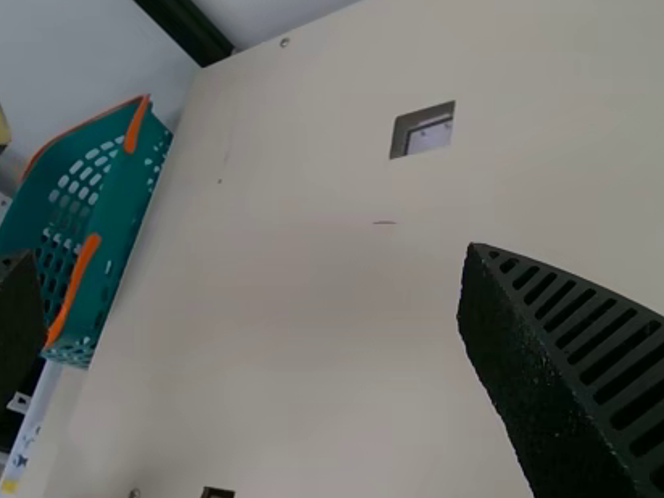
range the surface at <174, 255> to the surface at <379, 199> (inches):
10.7
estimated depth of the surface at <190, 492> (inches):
21.1
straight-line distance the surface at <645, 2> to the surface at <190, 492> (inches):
21.6
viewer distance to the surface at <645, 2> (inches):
20.4
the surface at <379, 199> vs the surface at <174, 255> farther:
surface at <174, 255>
